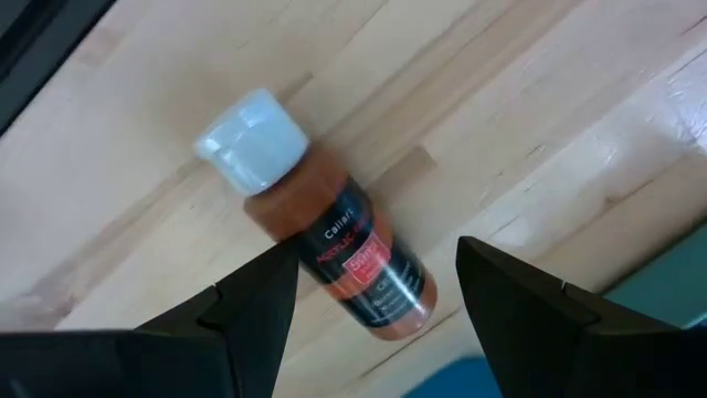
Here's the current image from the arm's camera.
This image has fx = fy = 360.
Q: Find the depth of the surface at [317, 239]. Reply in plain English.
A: Maybe 10.5 centimeters.
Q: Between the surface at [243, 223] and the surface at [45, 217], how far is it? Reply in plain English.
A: Roughly 6.7 centimeters in a straight line.
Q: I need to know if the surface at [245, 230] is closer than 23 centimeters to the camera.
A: Yes.
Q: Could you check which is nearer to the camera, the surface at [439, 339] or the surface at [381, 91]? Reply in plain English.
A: The surface at [381, 91] is nearer the lens.
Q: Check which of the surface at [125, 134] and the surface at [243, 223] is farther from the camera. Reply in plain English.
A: The farther one is the surface at [243, 223].
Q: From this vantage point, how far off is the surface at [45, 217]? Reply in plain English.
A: 12.4 centimeters, roughly.
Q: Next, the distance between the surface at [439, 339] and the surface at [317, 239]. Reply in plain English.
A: It's about 11.0 centimeters.
